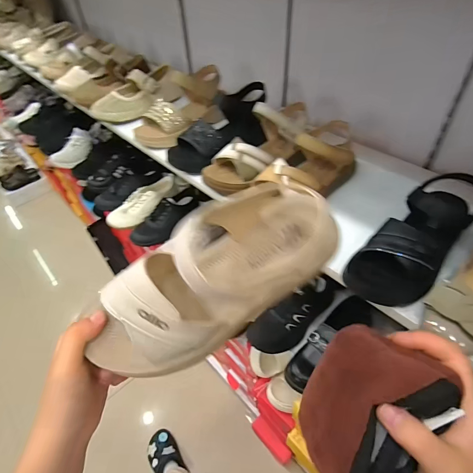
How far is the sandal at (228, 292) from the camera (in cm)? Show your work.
Opposite edges: (90, 361), (319, 194)
Real span ≈ 23.3 cm
Span in pixels = √((319 − 90)² + (361 − 194)²) = 283 px
Focal length ≈ 320 px
Distance = focal length × real span / span in pixels = 320 × 23.3 / 283 = 26.3 cm
